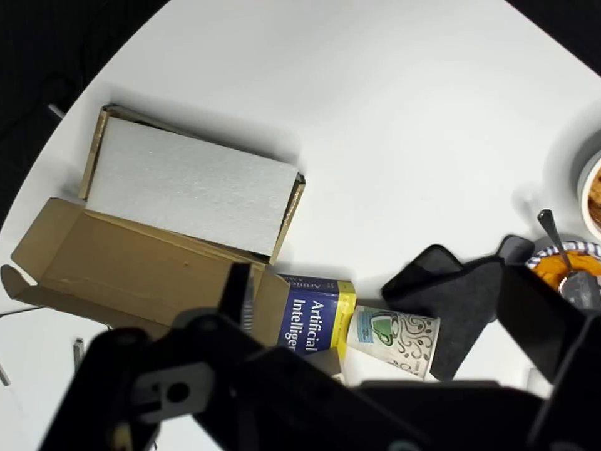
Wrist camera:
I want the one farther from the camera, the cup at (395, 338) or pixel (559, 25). pixel (559, 25)
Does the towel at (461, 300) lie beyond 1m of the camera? no
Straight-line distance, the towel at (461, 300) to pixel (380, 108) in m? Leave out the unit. 0.294
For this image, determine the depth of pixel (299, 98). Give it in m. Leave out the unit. 0.586
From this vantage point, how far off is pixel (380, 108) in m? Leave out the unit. 0.594
